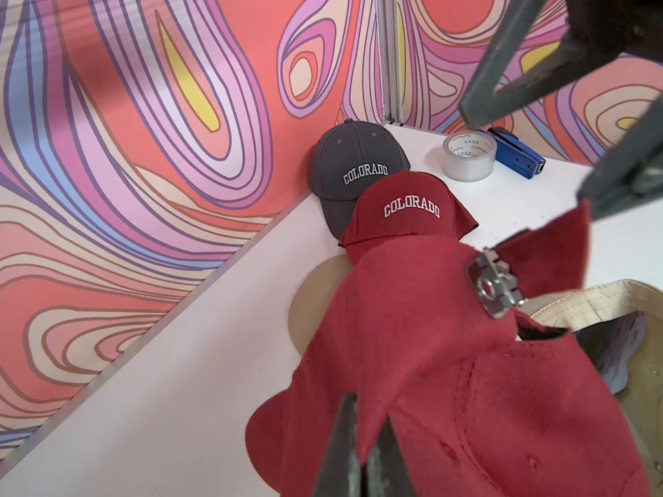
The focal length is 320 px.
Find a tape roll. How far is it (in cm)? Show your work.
Location: (470, 148)
Edge pixels: (445, 155), (495, 156)
Span in the image = √((495 − 445)² + (156 − 155)²) = 50 px
Real span ≈ 8.8 cm
Depth = focal length × real span / span in the image = 320 × 8.8 / 50 = 56.3 cm
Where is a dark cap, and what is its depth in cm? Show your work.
Location: (359, 154)
Edge pixels: (320, 198), (387, 130)
Span in the image = √((387 − 320)² + (198 − 130)²) = 95 px
Real span ≈ 16.8 cm
Depth = focal length × real span / span in the image = 320 × 16.8 / 95 = 56.6 cm
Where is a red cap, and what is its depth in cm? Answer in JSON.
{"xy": [410, 204], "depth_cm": 44.1}
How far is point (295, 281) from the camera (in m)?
0.49
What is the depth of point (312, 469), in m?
0.10
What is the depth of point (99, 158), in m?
0.39
